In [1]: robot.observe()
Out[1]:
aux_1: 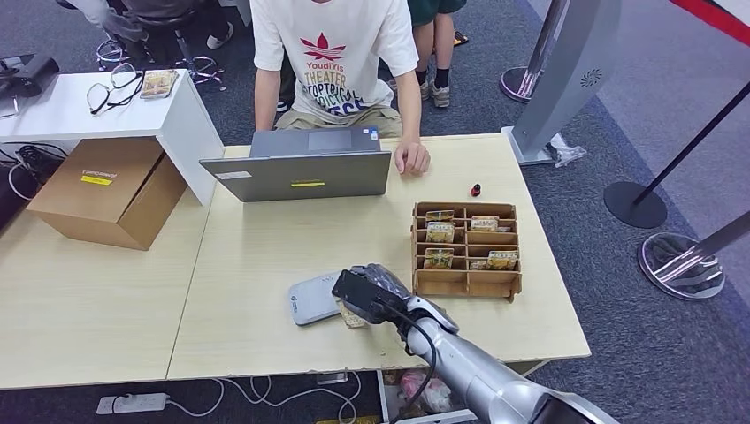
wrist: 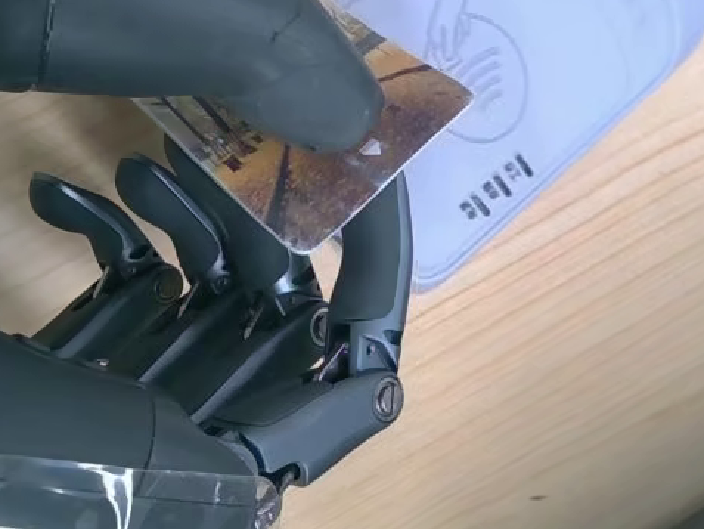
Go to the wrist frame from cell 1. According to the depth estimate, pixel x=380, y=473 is 24.9 centimeters from the camera.
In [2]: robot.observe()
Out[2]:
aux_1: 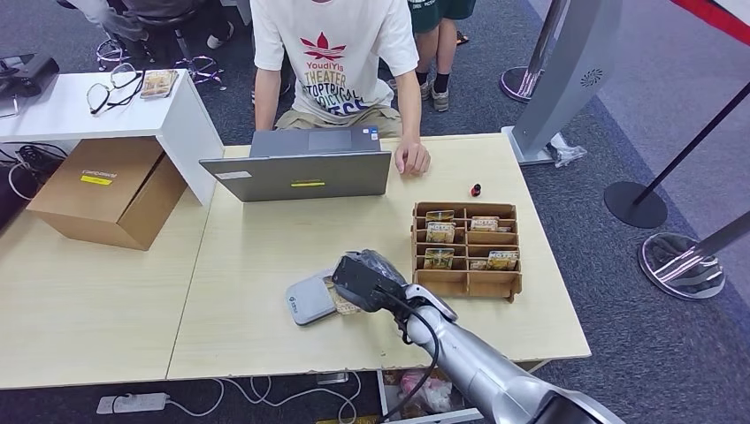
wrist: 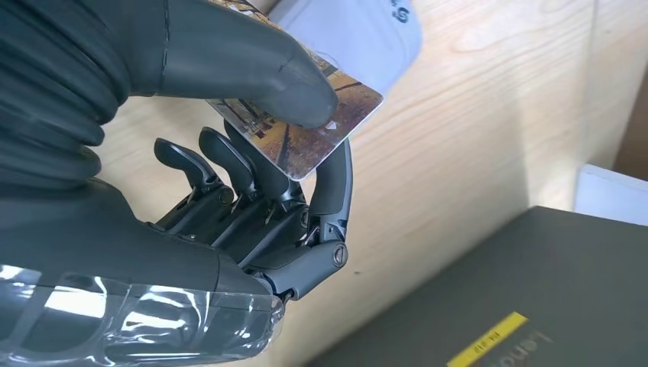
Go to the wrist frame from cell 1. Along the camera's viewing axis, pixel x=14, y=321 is 19.7 centimeters out.
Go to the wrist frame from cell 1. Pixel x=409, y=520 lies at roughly 26.3 centimeters from the camera.
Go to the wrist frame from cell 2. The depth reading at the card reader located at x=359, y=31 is 20.8 centimeters.
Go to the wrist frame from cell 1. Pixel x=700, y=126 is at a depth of 22.8 centimeters.
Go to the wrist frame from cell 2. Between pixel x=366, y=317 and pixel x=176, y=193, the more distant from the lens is pixel x=366, y=317.
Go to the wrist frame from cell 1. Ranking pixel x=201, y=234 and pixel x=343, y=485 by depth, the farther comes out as pixel x=343, y=485.
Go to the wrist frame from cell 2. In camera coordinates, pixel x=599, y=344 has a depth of 21.0 centimeters.
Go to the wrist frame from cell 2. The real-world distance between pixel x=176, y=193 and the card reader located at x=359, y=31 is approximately 16.1 centimeters.
